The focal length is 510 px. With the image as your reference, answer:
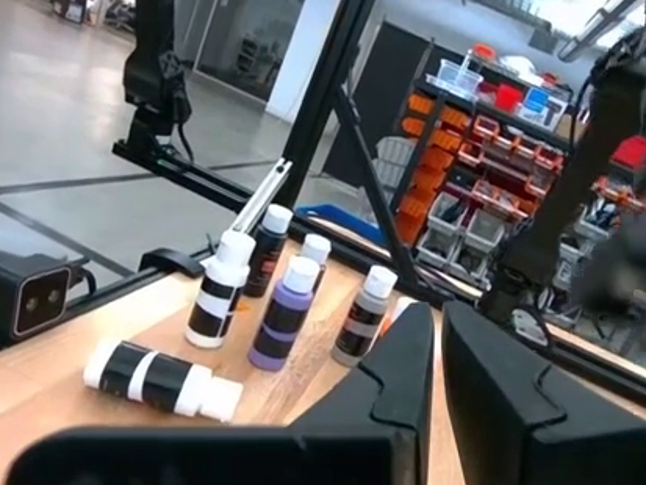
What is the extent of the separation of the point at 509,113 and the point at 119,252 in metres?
1.817

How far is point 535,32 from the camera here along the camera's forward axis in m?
4.098

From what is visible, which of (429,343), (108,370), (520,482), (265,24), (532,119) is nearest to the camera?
(520,482)

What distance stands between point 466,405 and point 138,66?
0.784m

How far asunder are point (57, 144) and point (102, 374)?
10.486ft

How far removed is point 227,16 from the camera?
4652 millimetres

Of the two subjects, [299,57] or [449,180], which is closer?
[449,180]

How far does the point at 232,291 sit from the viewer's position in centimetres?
42.9

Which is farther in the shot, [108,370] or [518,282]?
[518,282]

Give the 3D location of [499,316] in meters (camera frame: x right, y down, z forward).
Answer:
(0.257, 0.108, 0.712)

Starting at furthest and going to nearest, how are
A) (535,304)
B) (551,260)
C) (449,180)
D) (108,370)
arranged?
(449,180) > (535,304) > (551,260) > (108,370)

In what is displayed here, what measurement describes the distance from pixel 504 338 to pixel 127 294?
0.449 m

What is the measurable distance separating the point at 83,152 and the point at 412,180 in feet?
6.433

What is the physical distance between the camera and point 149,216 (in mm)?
2758

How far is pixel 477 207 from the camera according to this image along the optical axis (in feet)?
7.577

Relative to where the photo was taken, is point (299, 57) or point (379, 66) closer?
point (379, 66)

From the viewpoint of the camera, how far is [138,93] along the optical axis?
78.3cm

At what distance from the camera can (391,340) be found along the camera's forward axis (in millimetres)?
84

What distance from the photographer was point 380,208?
2.361ft

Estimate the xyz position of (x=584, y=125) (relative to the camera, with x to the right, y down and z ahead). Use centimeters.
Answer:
(31.3, -14.0, 56.9)

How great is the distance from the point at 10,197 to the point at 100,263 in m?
0.592

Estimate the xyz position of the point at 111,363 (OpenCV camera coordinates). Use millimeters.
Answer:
(-135, 78, 347)

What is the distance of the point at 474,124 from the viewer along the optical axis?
2353mm
